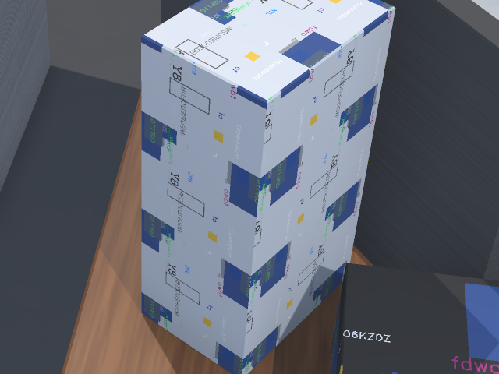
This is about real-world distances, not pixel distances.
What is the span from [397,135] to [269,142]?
0.12 meters

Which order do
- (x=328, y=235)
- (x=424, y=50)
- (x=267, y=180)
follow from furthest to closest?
(x=328, y=235), (x=424, y=50), (x=267, y=180)

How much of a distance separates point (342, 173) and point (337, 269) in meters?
0.07

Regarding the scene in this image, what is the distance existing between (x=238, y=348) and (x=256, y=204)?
0.308 feet

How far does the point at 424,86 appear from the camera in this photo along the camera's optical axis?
0.51 m

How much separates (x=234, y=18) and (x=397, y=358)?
159 mm

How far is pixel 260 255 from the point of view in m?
0.48

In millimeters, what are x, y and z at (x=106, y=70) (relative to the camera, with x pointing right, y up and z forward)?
(-253, 206, 1978)

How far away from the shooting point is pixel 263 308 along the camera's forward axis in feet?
1.69

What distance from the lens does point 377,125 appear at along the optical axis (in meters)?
0.55

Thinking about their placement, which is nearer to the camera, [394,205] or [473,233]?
[473,233]

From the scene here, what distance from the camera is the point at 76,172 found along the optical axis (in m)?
1.77

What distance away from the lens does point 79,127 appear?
1857mm

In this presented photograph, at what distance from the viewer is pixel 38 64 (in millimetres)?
1888

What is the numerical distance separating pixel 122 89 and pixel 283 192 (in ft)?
4.92

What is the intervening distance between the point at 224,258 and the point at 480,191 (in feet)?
0.39

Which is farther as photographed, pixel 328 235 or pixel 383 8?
pixel 328 235

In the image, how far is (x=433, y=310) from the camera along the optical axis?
49.8 centimetres

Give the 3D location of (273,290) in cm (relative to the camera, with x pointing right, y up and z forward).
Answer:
(1.1, -4.7, 51.3)

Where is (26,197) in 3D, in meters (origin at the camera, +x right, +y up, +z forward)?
(-0.343, -0.016, 1.725)

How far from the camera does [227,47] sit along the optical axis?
1.459 ft

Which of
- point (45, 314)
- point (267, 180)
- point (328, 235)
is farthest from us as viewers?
point (45, 314)
